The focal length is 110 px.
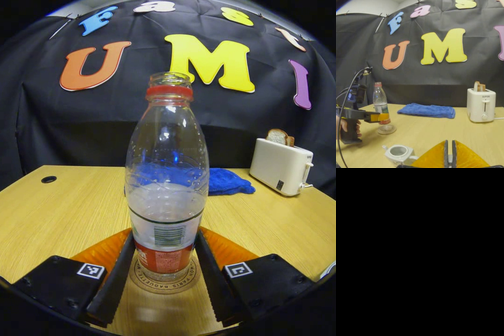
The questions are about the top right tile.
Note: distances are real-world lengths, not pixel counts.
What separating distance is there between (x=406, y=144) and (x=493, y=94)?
1.391 feet

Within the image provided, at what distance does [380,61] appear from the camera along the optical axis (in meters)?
1.027

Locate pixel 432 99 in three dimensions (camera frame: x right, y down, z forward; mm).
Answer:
(90, 124, 749)

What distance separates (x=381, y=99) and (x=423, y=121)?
242 mm

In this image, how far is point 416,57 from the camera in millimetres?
823

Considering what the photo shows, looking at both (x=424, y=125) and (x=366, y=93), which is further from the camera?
(x=366, y=93)

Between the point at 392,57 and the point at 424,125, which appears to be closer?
the point at 424,125

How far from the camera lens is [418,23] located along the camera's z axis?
2.774 feet

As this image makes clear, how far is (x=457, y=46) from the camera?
0.646 m

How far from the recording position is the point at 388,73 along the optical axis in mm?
964

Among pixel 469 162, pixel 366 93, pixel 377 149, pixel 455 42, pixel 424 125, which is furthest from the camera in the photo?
pixel 366 93

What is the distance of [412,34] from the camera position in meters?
0.867

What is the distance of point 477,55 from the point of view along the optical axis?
0.566 m

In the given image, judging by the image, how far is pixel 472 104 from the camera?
41.9cm

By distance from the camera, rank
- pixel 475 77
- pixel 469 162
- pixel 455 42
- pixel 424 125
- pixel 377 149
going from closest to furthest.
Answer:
pixel 469 162, pixel 377 149, pixel 424 125, pixel 475 77, pixel 455 42

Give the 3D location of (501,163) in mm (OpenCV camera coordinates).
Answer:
(177, 219, 116)

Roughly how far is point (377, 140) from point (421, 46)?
77.7 centimetres

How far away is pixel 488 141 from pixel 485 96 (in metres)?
0.225

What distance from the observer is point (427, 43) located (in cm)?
78.3

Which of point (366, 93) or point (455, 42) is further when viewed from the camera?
point (366, 93)

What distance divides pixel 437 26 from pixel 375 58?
736 mm

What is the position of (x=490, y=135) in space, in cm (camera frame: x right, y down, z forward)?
(24.2, 21.3, 26.3)

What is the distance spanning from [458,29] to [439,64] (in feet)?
1.120
